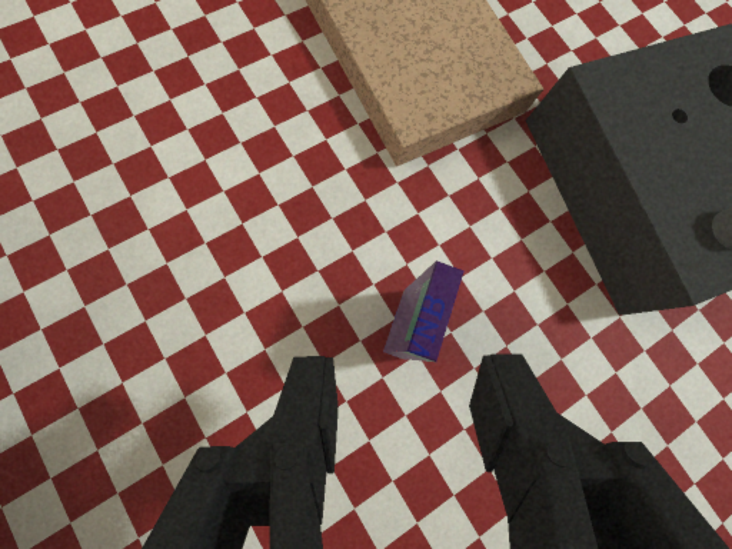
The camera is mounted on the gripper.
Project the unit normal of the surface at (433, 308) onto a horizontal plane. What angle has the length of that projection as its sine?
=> 0 deg.
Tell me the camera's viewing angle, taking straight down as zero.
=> 13 deg.
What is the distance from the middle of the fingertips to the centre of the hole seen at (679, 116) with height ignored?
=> 9.1 in.
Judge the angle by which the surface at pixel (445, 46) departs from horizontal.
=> 0 deg.
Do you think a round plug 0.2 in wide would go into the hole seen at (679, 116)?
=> Yes.
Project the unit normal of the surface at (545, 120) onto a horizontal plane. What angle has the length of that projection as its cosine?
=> 0 deg.
